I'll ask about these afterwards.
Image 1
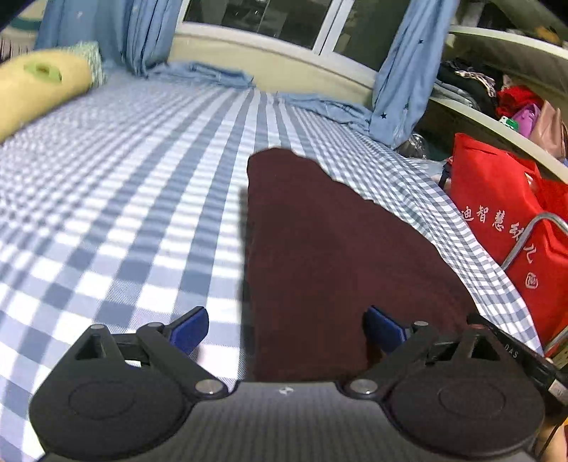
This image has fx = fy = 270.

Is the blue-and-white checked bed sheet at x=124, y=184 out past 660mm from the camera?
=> no
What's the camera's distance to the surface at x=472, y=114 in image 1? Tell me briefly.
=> 821mm or so.
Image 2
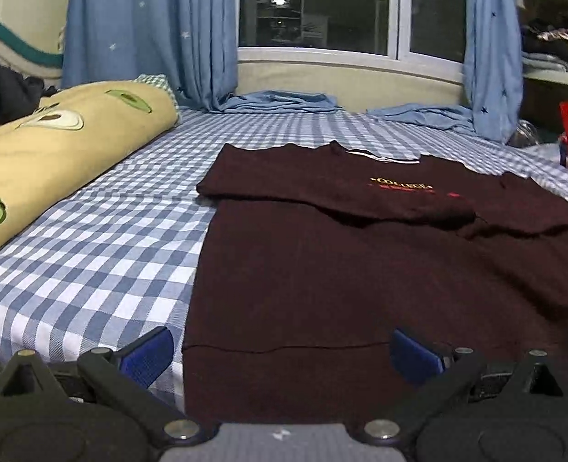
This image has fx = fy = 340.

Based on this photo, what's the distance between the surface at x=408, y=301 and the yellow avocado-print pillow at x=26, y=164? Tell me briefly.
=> 505mm
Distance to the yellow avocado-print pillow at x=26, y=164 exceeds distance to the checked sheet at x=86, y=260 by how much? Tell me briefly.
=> by 90mm
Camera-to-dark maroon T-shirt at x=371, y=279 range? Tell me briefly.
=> Estimated at 254mm.
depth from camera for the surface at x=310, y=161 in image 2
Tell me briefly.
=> 605mm from the camera.
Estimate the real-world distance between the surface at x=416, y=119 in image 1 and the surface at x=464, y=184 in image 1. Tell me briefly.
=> Estimated: 592mm.
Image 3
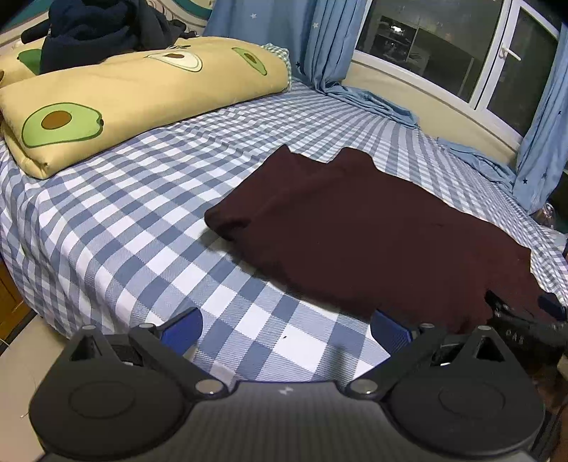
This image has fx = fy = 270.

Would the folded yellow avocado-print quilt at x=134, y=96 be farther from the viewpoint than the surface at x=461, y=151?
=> no
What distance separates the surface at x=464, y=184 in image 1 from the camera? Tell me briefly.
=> Roughly 620mm from the viewpoint.
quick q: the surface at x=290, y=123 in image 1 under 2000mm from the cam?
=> yes
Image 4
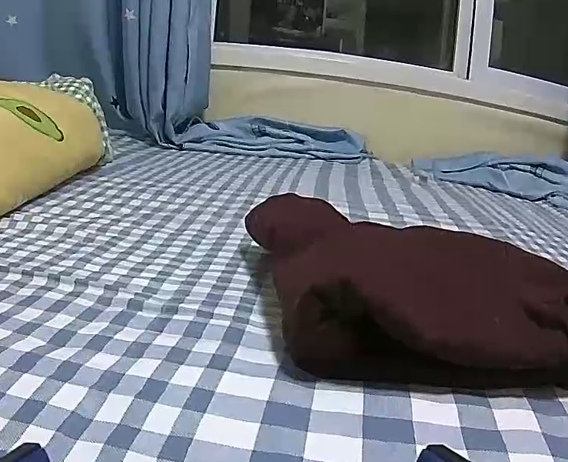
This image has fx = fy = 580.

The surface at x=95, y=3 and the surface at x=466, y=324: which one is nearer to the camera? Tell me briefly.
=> Should be the surface at x=466, y=324.
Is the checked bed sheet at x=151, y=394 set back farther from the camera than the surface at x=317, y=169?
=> no
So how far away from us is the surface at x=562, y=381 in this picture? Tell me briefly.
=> Looks like 388mm.
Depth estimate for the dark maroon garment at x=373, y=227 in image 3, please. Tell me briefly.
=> I'd estimate 286mm.
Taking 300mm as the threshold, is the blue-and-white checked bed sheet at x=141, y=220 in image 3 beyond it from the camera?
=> no
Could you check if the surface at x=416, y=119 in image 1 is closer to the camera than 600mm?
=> no
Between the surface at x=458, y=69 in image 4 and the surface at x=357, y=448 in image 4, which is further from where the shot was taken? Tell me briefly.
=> That would be the surface at x=458, y=69 in image 4.
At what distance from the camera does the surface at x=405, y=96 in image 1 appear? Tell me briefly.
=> Around 1026mm.
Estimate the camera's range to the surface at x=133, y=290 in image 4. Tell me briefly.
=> It's 495mm away.
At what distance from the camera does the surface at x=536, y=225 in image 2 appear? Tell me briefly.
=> I'd estimate 373mm.
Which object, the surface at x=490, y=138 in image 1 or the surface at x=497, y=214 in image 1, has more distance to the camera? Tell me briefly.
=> It would be the surface at x=490, y=138 in image 1.
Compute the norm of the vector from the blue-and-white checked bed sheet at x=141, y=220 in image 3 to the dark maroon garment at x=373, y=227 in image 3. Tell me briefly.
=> 243mm or so.
